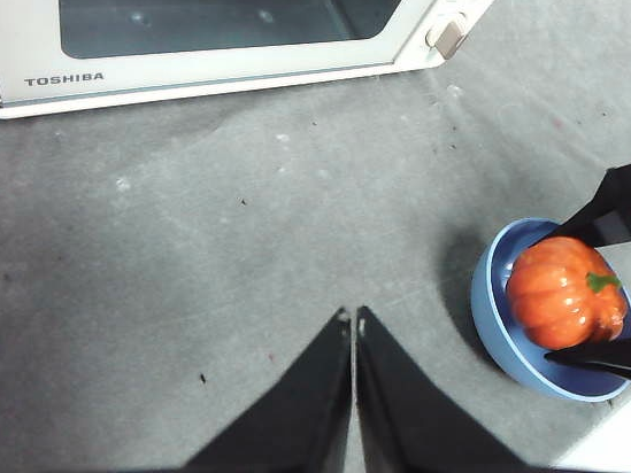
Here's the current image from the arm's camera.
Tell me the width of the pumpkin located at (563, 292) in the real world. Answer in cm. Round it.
It's about 7 cm across.

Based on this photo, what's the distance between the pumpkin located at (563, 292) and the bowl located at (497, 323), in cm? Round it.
My estimate is 5 cm.

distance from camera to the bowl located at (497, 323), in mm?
353 mm.

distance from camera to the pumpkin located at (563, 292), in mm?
It's 348 mm away.

